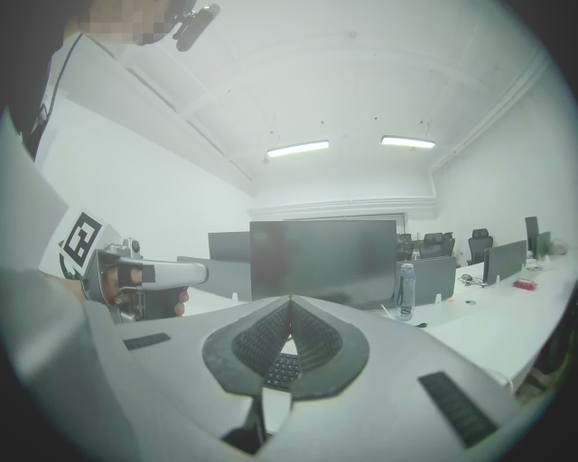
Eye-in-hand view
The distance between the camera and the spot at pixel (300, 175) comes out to 3.68 metres.
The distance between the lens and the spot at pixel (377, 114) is 1.90 metres.
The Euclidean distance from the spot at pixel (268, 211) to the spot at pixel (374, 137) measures 3.30 metres.
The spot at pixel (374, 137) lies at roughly 2.42 metres from the camera.
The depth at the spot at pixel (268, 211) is 3.93 metres.
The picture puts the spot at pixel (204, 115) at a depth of 1.93 metres.
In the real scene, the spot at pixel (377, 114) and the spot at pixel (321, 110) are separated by 1.13 metres, point to point.
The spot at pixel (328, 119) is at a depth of 2.23 metres.
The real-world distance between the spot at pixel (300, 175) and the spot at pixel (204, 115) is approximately 2.72 metres.
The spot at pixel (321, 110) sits 2.04 metres from the camera.
